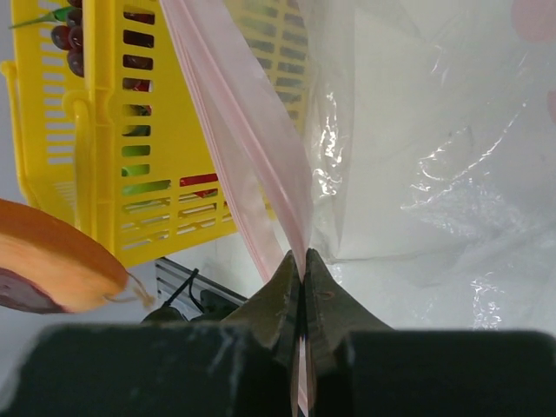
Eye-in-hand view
Query: Please report the distance between the lens and the spot at pixel [122, 108]. Answer in a sentence.
Result: In this image, the depth of the spot at pixel [122, 108] is roughly 27.9 centimetres.
Query: how much further back is the spot at pixel [213, 301] compared to the bag seen at [476, 174]
Answer in a sentence.
Result: Relative to the bag seen at [476, 174], the spot at pixel [213, 301] is further back by 35.7 centimetres.
Query: Which is closer to the camera if you compare the spot at pixel [173, 280] and the basket seen at [102, 130]? Answer in a sentence.
Result: Of the spot at pixel [173, 280] and the basket seen at [102, 130], the lower depth value goes to the basket seen at [102, 130].
Query: what is distance of the spot at pixel [21, 17] to the camera
Answer in a sentence.
Result: Measured from the camera, the spot at pixel [21, 17] is 46.2 centimetres away.
Query: Next: depth of the spot at pixel [58, 76] minus depth of the spot at pixel [459, 125]. Answer in a sentence.
Result: Taking the spot at pixel [459, 125] as the reference, the spot at pixel [58, 76] is farther away by 21.0 centimetres.
Query: Give me the depth of the spot at pixel [284, 26]. Answer in a sentence.
Result: Measured from the camera, the spot at pixel [284, 26] is 36.5 centimetres away.
Query: What's the as-the-crow-flies distance from the basket seen at [102, 130] to the spot at pixel [213, 301]? Answer in a sentence.
Result: The basket seen at [102, 130] and the spot at pixel [213, 301] sit about 43.2 centimetres from each other.
Query: I want to know how far the bag seen at [476, 174] is from the spot at pixel [21, 17]. Answer in a sentence.
Result: The segment joining the bag seen at [476, 174] and the spot at pixel [21, 17] has a length of 52.8 centimetres.
